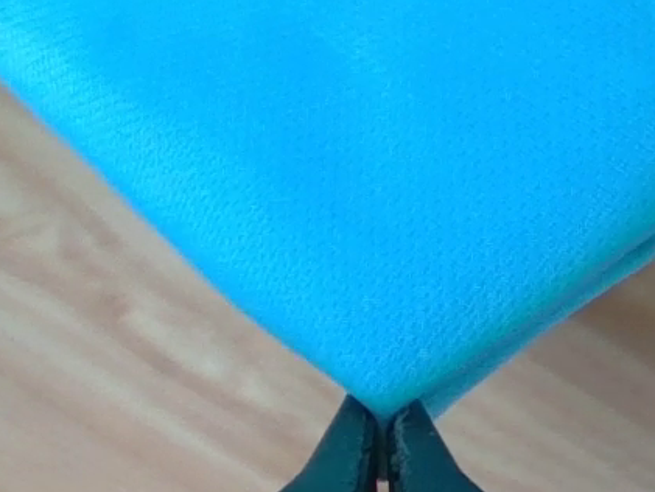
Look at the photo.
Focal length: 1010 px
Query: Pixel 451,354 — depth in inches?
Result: 5.3 inches.
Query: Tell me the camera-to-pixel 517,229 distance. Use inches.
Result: 5.4 inches.
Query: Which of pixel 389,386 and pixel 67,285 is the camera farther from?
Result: Pixel 67,285.
